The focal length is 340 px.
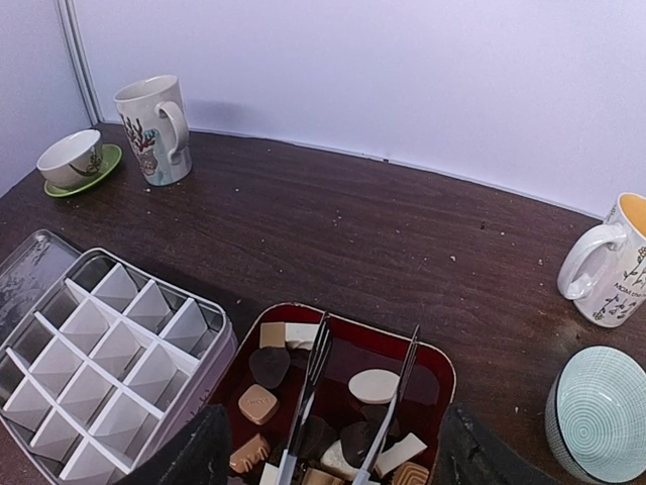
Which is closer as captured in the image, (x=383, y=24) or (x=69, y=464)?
(x=69, y=464)

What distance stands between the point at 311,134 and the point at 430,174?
0.202 metres

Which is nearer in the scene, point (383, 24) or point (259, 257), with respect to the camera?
point (259, 257)

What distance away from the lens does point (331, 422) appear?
0.757 ft

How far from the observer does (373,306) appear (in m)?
0.308

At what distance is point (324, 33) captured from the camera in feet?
1.380

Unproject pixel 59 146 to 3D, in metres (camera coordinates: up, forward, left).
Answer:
(0.158, 0.438, 0.453)

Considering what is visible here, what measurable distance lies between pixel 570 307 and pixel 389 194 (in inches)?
10.21

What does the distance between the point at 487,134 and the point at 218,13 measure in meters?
0.449

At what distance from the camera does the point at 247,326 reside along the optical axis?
292 millimetres

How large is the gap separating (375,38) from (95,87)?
65.5cm

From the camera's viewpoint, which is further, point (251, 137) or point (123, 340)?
point (251, 137)

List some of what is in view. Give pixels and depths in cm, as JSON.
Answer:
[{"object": "dark red tray", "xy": [444, 376], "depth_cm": 24.6}, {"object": "grid box", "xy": [110, 344], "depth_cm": 22.3}]

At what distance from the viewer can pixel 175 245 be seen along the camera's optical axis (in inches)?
14.33

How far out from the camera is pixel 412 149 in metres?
0.497

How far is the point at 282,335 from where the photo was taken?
0.863 feet

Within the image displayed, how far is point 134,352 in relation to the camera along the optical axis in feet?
0.797

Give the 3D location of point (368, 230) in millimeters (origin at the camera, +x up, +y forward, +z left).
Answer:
(10, 382, -46)
